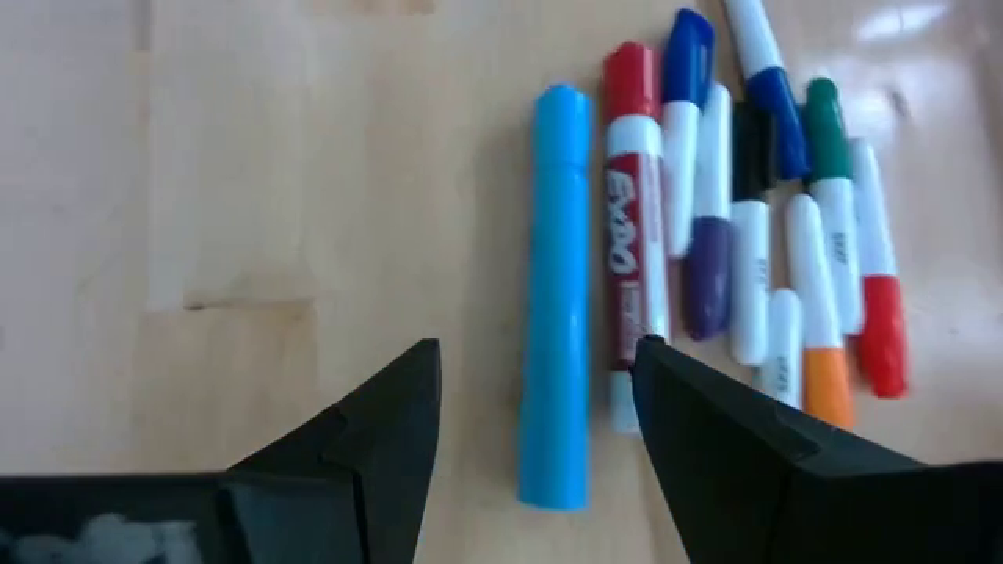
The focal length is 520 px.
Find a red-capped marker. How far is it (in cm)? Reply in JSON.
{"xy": [635, 259], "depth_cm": 14.3}
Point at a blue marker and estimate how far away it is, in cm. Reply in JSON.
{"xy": [555, 370], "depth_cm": 12.6}
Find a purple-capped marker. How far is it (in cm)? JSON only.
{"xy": [709, 259], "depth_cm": 15.2}
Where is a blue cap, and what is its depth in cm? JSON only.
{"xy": [687, 57], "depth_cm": 16.6}
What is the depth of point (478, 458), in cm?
14.0
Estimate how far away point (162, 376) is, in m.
0.131
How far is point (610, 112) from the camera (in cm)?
16.0
